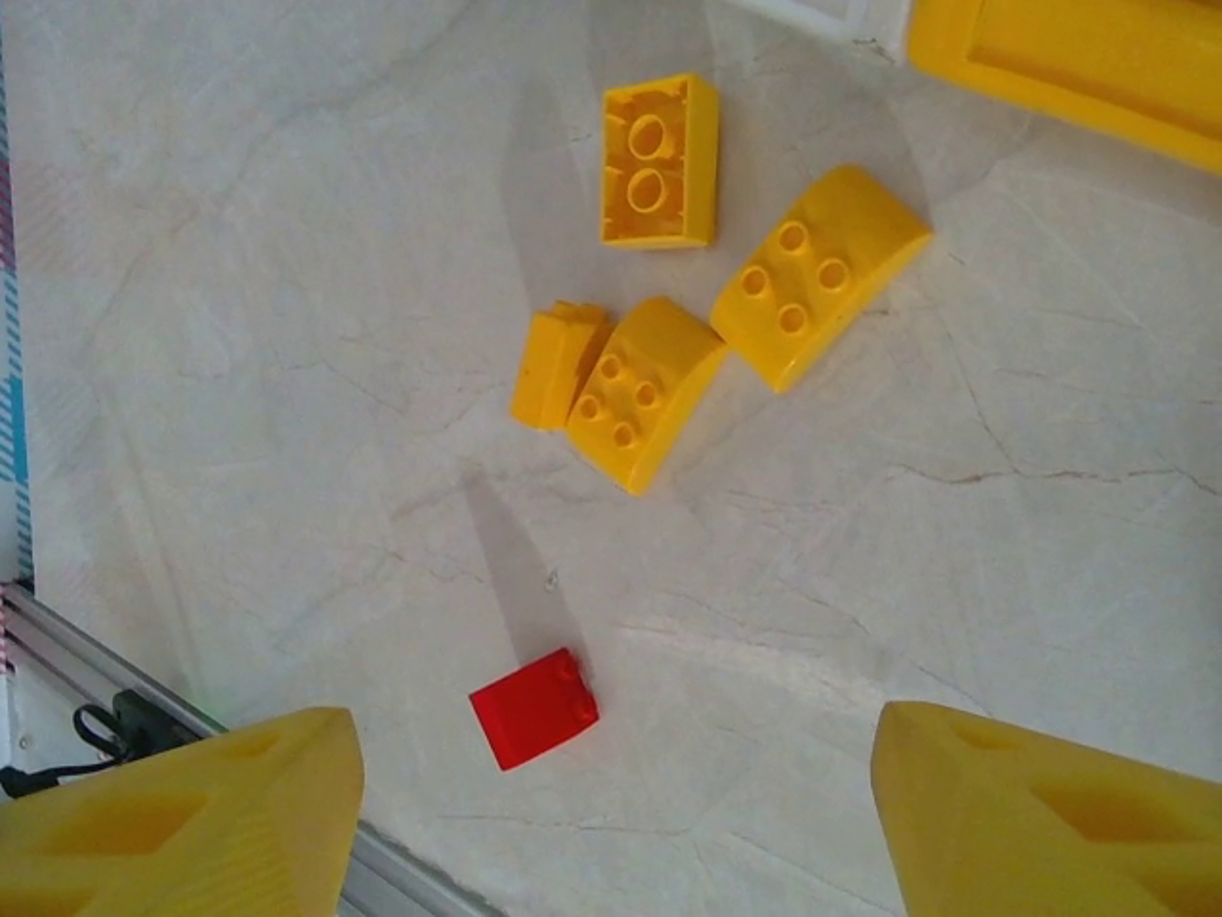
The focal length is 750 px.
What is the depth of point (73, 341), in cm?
51.4
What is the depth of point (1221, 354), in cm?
17.7
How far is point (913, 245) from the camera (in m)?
0.204
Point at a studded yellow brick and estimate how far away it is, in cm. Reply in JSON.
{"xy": [846, 237], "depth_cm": 20.4}
